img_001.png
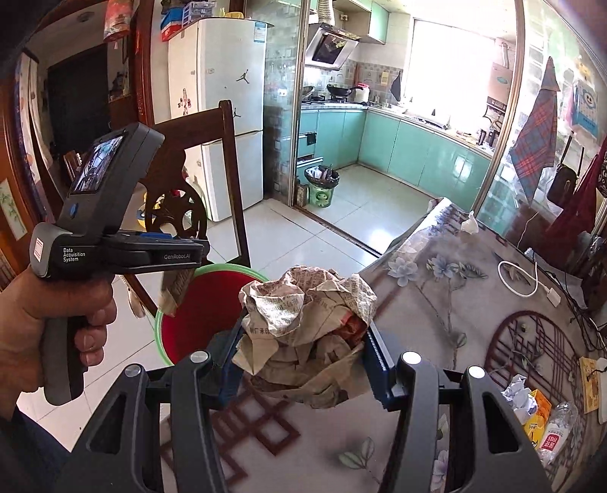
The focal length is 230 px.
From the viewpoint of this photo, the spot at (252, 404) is 20.4 cm away.
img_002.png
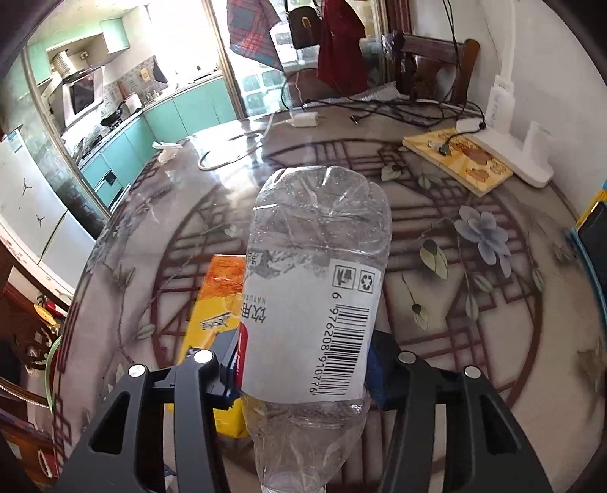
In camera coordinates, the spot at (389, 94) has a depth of 52.3 cm.
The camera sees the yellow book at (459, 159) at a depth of 26.6 cm.
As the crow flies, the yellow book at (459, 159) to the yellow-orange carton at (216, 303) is 35.8 cm.
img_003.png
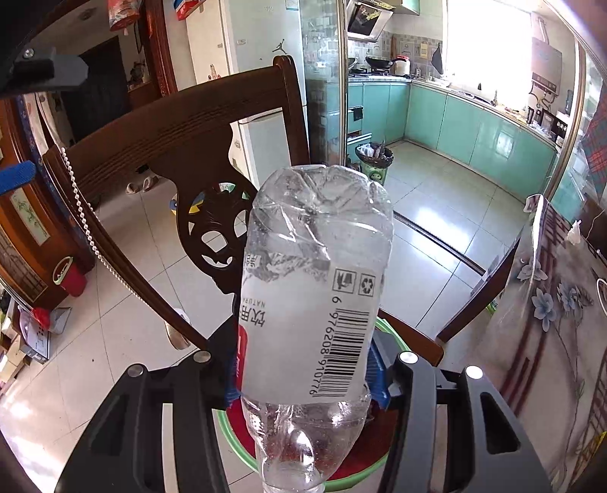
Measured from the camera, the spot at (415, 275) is 112.1 cm away.
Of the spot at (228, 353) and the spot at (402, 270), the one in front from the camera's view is the spot at (228, 353).
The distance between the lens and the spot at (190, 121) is 26.5 cm.
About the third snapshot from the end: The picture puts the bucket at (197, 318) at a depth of 47.1 cm.
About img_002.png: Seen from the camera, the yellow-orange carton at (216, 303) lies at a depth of 16.0 cm.
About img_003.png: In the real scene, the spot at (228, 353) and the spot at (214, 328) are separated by 105.2 cm, point to point.
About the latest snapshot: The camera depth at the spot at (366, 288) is 8.2 cm.
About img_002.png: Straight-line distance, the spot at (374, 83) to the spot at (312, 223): 107.7 cm.
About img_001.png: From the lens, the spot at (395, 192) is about 228.1 cm away.
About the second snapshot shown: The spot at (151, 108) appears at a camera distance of 179.6 cm.
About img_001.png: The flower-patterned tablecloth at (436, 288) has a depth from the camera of 34.1 cm.
